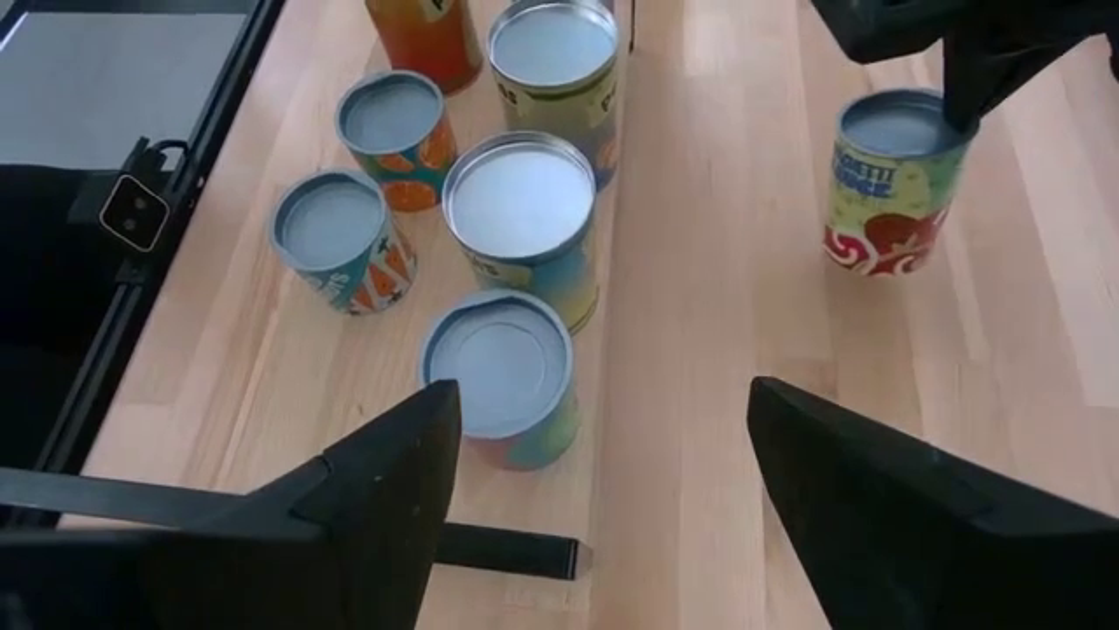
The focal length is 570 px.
Question: If a box is put right beside the blue-topped can at (x=340, y=244) on its right-hand side in the picture, is it horizontally closer to the green can at (x=899, y=154) than the blue-topped can at (x=340, y=244) is?
A: yes B: no
Answer: A

Question: If a robot mixed up left and right and fetched what it thought was the right one of the chicken can at (x=553, y=35) and the blue-topped can at (x=340, y=244) in this image, which would it bring, the blue-topped can at (x=340, y=244) or the chicken can at (x=553, y=35)?
A: the chicken can B: the blue-topped can
Answer: B

Question: If someone said the green can at (x=899, y=154) is to the right of the blue lid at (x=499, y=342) in this photo, would they be right?
A: yes B: no
Answer: A

